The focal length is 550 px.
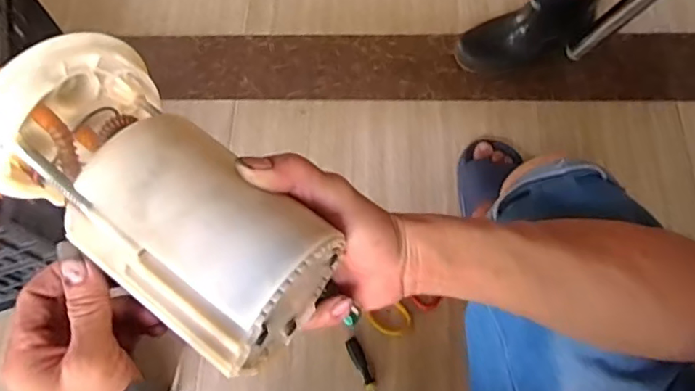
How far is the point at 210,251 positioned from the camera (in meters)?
0.273

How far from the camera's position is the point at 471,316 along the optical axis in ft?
1.624

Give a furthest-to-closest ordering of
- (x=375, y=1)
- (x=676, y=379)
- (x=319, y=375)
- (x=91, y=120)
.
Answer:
(x=375, y=1)
(x=319, y=375)
(x=676, y=379)
(x=91, y=120)

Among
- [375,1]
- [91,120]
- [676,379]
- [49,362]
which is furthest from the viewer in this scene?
[375,1]

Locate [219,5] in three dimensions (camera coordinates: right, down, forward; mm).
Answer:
(-259, -387, 1101)

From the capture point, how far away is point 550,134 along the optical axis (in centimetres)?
96.6

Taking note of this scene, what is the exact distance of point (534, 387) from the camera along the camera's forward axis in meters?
0.464

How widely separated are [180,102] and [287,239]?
2.618 ft

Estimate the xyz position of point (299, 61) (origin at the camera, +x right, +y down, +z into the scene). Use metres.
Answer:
(-0.091, -0.256, 1.034)

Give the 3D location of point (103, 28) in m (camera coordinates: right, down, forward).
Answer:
(-0.476, -0.327, 1.064)

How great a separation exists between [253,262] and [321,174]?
0.230 feet

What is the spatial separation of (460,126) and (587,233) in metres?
0.628

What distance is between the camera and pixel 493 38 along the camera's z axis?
95.9 centimetres

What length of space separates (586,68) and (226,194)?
2.919 ft

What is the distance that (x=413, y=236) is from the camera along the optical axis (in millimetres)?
350

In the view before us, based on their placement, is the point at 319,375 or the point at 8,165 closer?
the point at 8,165

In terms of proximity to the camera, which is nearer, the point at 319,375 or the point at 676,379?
the point at 676,379

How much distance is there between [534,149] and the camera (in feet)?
3.150

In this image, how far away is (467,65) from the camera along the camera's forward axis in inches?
39.37

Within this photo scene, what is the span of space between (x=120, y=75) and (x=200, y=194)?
137mm

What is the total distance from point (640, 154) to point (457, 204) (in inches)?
12.87

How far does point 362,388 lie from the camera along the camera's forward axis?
0.810m

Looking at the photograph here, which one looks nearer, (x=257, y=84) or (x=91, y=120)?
(x=91, y=120)
